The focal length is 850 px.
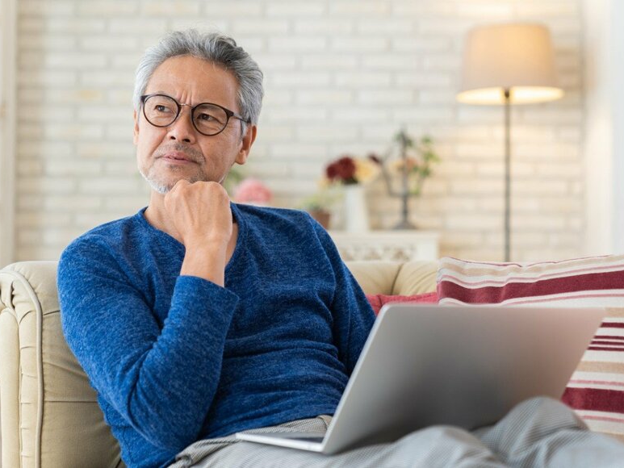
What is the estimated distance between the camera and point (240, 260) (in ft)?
5.22

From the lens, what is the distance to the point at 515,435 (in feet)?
3.42

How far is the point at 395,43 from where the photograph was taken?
4112 millimetres

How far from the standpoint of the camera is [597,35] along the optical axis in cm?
384

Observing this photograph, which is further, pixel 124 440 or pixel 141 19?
pixel 141 19

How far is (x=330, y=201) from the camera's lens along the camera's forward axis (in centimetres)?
400

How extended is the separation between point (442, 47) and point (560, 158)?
79cm

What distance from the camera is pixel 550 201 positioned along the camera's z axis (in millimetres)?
4089

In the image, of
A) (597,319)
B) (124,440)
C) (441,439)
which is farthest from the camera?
(124,440)

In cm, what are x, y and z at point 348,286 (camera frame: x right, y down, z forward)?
(7, 11, 173)

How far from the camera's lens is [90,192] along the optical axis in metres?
4.13

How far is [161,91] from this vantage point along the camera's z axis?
64.3 inches

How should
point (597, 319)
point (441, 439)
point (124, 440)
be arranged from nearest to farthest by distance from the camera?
1. point (441, 439)
2. point (597, 319)
3. point (124, 440)

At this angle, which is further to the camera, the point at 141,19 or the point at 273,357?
the point at 141,19

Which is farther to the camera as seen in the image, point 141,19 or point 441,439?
point 141,19

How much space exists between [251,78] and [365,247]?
2187 millimetres

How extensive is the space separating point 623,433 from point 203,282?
2.74 ft

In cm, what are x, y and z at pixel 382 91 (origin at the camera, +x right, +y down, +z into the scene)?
(34, -69, 412)

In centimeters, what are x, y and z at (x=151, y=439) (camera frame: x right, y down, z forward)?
(-24, 31, 128)

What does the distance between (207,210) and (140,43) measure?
288 cm

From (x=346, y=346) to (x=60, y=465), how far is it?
589 millimetres

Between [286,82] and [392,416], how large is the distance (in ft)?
10.4

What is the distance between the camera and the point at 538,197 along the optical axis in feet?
13.4
